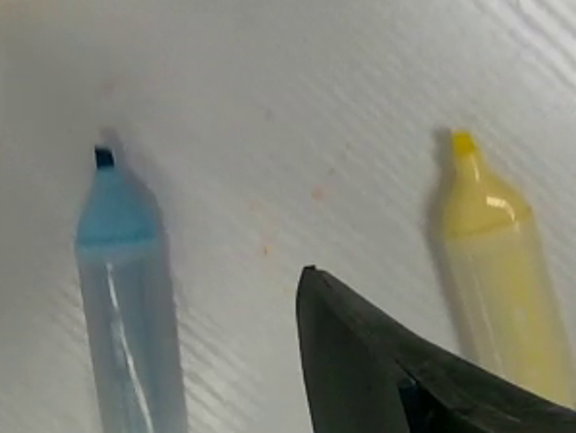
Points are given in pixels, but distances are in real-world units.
spatial distance the point at (348, 6) to the point at (381, 317)	110 millimeters
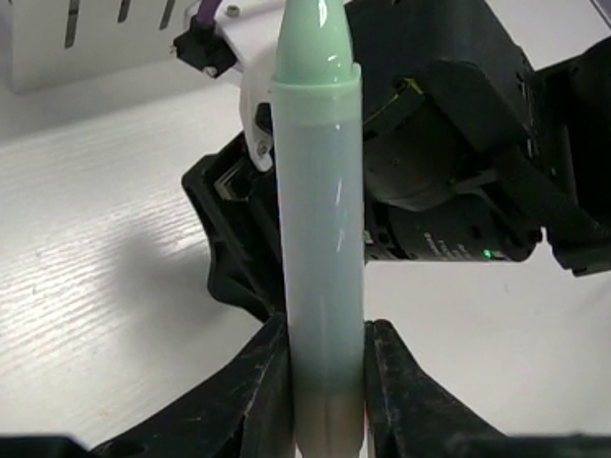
spatial distance the point at (307, 41) to the point at (237, 100)	387 millimeters
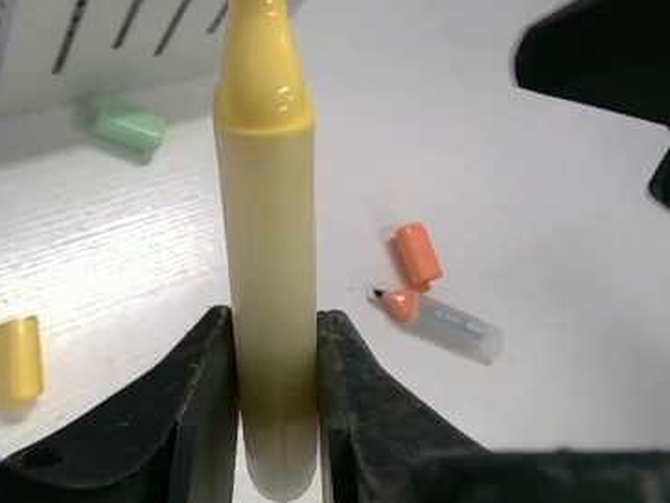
spatial distance the point at (560, 404) to the point at (240, 100)	478 millimeters
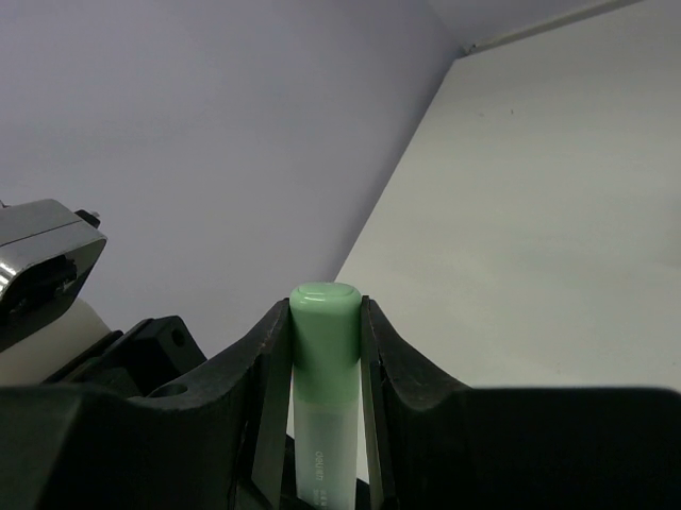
spatial distance the point at (361, 115) to the point at (540, 370)	467 millimeters
